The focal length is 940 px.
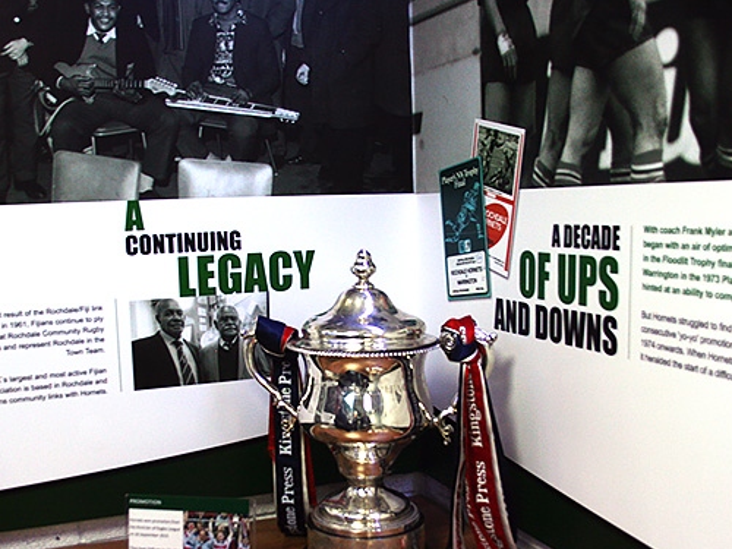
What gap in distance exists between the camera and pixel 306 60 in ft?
5.90

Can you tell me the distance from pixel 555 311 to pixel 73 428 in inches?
34.0

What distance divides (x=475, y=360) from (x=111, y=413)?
675mm

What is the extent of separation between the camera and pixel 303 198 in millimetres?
1806

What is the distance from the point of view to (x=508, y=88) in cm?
154

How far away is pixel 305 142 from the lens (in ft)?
5.91

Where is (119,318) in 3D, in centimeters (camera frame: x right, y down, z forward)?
(-44, 8, 169)

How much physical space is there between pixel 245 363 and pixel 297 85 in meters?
0.53

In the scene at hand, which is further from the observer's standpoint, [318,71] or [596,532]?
[318,71]

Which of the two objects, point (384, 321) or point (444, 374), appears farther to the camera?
point (444, 374)

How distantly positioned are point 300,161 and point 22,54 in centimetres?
52

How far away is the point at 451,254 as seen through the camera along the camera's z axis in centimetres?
173

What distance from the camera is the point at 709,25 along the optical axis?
1.10 metres

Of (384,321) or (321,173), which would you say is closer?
(384,321)

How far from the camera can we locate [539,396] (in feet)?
4.91

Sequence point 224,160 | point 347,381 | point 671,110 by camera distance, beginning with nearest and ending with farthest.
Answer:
point 671,110 < point 347,381 < point 224,160

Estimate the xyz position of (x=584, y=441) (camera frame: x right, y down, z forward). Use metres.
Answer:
(0.32, 0.25, 1.39)

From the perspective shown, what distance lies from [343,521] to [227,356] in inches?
16.3

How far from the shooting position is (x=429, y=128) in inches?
72.0

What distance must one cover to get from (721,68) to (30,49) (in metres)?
1.11

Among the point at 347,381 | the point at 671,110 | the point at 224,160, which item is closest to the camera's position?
the point at 671,110

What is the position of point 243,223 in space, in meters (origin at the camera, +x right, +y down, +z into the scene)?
(-0.23, -0.10, 1.76)

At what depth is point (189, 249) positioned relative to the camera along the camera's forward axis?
172 cm
